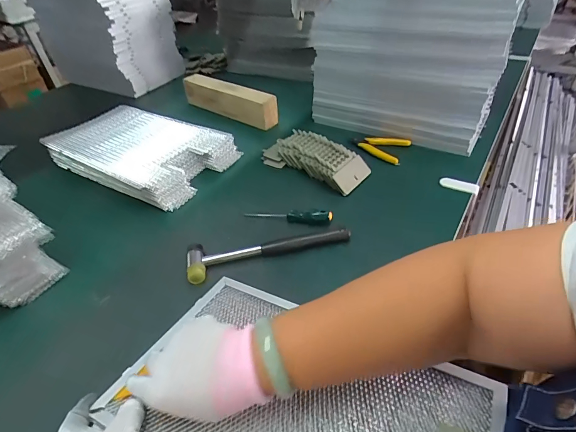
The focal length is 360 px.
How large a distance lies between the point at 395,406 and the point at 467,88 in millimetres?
533

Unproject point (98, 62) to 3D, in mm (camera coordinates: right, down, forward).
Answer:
(-539, -437, 1017)

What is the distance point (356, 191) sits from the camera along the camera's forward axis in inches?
24.37

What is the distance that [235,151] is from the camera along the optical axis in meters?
0.722

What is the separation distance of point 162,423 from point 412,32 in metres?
0.673

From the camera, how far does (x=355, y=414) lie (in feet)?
1.089

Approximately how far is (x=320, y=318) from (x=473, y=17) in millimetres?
575

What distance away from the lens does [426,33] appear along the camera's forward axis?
23.69 inches

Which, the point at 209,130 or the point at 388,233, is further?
the point at 209,130

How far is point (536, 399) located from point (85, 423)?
14.40 inches

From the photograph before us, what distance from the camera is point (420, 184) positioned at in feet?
2.062

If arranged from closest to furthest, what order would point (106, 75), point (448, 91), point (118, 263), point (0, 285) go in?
1. point (0, 285)
2. point (118, 263)
3. point (448, 91)
4. point (106, 75)

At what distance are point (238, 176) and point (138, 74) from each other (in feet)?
1.717

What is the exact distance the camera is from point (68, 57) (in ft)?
3.572

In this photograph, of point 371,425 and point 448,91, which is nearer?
point 371,425

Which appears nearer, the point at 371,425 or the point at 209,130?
the point at 371,425

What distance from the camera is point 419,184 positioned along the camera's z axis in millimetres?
629

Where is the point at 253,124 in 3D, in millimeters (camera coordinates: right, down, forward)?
(-80, -214, 837)

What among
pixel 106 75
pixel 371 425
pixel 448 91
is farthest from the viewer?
pixel 106 75

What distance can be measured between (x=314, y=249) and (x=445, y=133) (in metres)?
0.364

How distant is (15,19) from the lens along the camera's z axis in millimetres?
1856

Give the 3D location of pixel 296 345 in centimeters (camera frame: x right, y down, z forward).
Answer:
(0.7, 11.1, 30.7)

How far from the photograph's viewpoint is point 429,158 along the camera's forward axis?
70.3cm
